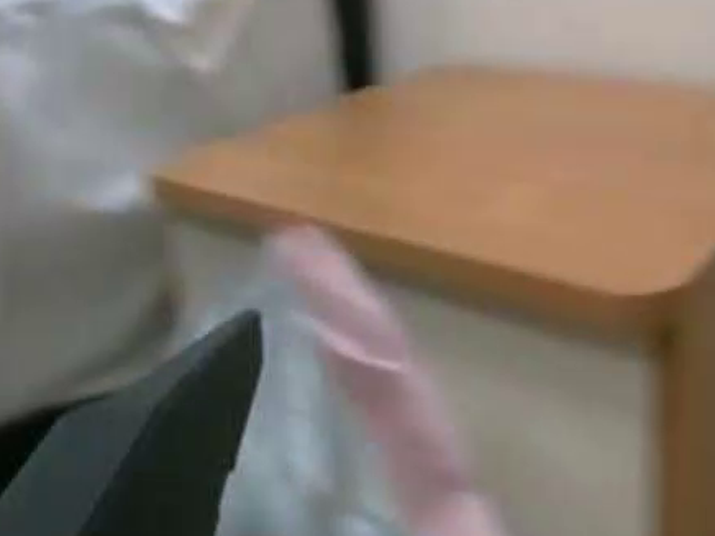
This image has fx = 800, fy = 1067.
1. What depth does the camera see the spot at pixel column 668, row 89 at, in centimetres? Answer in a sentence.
Looking through the camera, the spot at pixel column 668, row 89 is about 61 cm away.
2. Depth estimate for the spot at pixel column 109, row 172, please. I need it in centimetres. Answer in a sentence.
The camera is separated from the spot at pixel column 109, row 172 by 63 cm.
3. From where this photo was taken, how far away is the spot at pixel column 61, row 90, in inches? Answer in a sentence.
The z-distance from the camera to the spot at pixel column 61, row 90 is 24 in.
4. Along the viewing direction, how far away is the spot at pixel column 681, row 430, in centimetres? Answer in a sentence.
From the viewpoint of this photo, the spot at pixel column 681, row 430 is 34 cm away.
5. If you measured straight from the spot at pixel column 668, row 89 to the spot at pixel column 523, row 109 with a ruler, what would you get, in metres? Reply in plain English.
Straight-line distance, the spot at pixel column 668, row 89 to the spot at pixel column 523, row 109: 0.13 m.
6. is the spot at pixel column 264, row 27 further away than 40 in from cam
no
